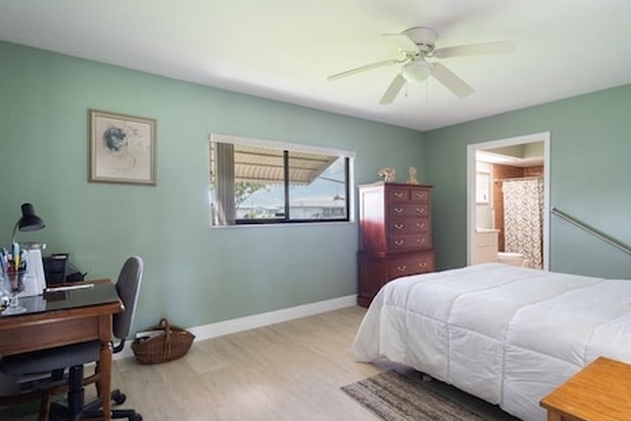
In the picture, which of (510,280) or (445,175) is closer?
(510,280)

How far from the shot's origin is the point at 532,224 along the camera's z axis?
5891 millimetres

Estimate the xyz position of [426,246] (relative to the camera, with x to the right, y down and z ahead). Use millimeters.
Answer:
(1501, 482, 4456)

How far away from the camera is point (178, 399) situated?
89.9 inches

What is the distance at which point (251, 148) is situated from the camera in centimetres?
373

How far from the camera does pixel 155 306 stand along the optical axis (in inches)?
123

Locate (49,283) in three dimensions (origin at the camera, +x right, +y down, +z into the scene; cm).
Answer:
(-174, 49, 244)

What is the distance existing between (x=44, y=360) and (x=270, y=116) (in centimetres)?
277

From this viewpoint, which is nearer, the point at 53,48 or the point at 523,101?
the point at 53,48

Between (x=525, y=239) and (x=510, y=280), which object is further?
(x=525, y=239)

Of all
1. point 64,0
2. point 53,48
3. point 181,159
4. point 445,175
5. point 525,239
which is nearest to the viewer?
point 64,0

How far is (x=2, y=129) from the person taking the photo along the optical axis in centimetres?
262

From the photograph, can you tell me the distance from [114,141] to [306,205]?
6.47 feet

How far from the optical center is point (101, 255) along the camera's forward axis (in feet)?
9.59

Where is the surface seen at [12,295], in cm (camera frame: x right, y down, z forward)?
(-158, 45, 196)

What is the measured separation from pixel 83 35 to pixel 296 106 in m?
1.97

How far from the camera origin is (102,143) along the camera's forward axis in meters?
2.94

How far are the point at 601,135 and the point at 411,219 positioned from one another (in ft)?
7.02

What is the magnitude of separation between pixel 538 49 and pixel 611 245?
2.12 meters

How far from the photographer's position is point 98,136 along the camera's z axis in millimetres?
2924

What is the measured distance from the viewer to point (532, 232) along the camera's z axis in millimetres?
5899

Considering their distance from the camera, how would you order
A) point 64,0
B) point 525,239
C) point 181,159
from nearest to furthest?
point 64,0 → point 181,159 → point 525,239

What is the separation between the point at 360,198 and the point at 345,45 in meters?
2.20
